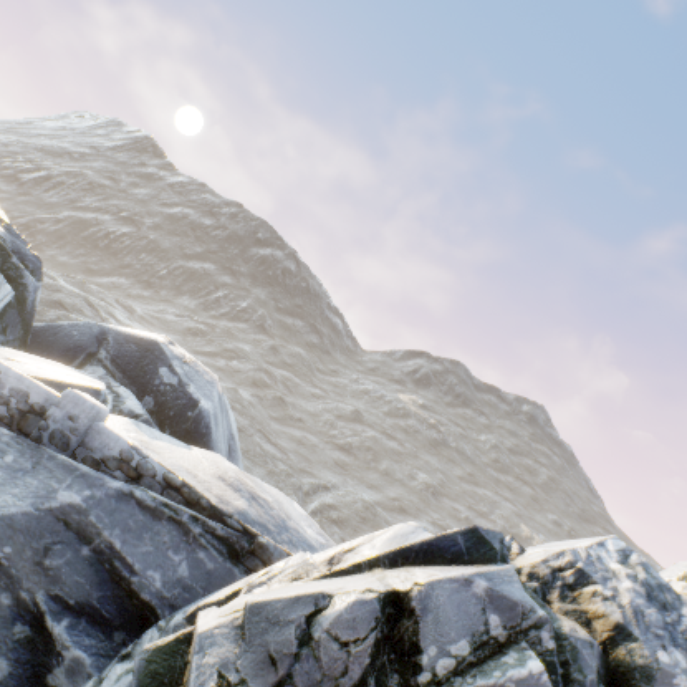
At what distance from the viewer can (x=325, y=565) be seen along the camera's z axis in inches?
294

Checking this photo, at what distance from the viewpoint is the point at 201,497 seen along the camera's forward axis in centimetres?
844

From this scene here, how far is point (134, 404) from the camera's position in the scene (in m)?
15.7

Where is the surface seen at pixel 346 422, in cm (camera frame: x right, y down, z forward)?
(5, 923, 6424)

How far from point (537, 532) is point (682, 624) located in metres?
68.2

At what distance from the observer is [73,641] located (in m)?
6.41

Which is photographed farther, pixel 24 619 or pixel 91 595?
pixel 91 595

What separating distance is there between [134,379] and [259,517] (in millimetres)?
7499

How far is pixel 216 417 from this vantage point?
18479 mm

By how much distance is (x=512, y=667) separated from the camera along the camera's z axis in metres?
4.45

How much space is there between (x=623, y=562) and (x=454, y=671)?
265 centimetres

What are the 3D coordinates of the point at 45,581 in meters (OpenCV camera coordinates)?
(-3.75, 2.96, 6.63)

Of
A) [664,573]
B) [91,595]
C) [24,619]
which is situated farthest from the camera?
[664,573]

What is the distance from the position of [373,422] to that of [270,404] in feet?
62.8

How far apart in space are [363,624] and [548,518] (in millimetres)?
80170

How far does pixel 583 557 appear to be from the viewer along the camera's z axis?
19.9ft

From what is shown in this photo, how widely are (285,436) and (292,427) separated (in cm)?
392

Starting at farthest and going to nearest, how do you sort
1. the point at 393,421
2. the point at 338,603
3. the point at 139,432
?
the point at 393,421 > the point at 139,432 > the point at 338,603

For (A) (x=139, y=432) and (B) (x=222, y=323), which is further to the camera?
(B) (x=222, y=323)

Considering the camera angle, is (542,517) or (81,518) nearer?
(81,518)

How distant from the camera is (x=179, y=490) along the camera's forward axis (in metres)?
8.41

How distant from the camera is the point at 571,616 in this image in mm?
5366

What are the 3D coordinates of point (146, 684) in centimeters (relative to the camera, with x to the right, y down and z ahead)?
(-195, 330, 533)
